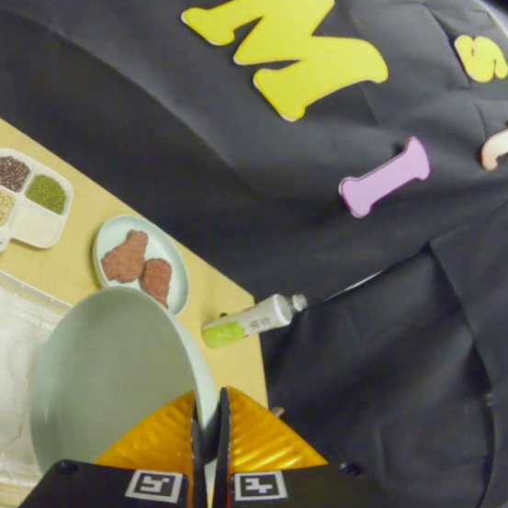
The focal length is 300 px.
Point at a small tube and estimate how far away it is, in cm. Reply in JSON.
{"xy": [253, 321], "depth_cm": 50.1}
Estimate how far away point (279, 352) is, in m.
1.078
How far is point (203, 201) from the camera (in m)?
0.681
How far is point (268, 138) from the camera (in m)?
0.554
